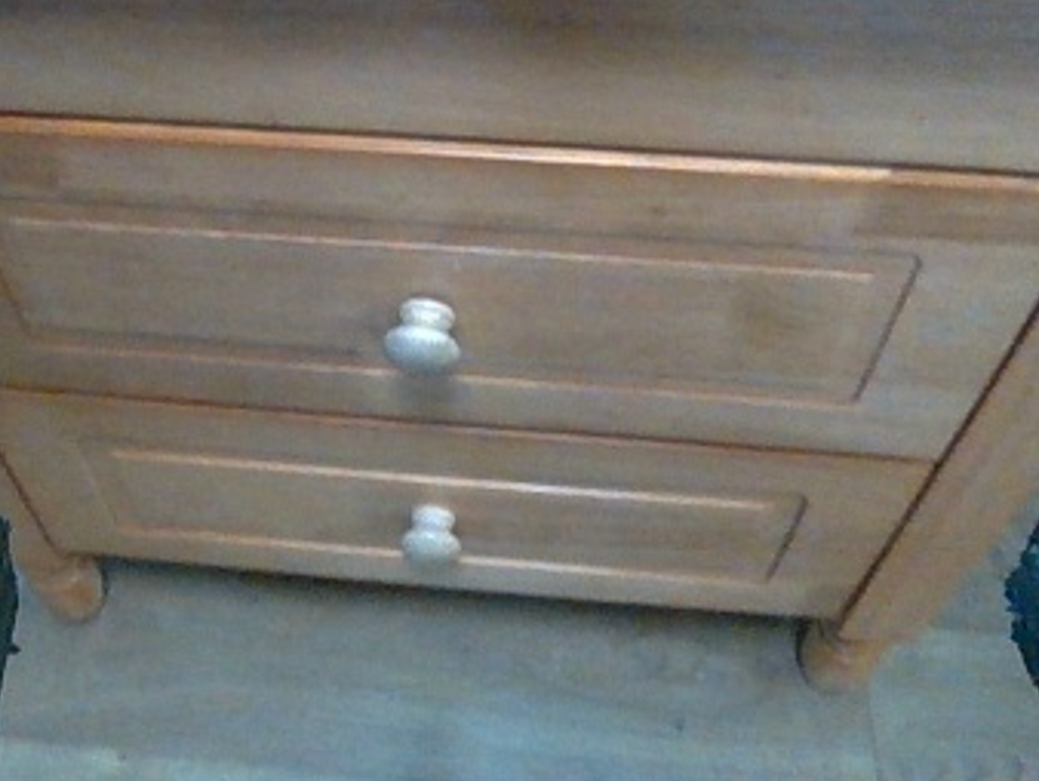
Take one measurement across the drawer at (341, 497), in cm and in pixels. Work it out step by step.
True size ≈ 36.0 cm
Edge pixels: (17, 471), (884, 542)
Size in pixels = sqrt((884 - 17)^2 + (542 - 471)^2) = 870 px
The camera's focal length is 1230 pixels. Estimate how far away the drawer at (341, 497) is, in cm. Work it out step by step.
Depth = focal length * true size / size in pixels = 1230 * 36.0 / 870 = 50.9 cm
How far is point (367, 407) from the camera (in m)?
0.448
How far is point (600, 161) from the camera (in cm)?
33.6
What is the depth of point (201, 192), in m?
0.366
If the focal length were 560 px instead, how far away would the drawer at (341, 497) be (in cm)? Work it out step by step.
Depth = focal length * true size / size in pixels = 560 * 36.0 / 870 = 23.2 cm
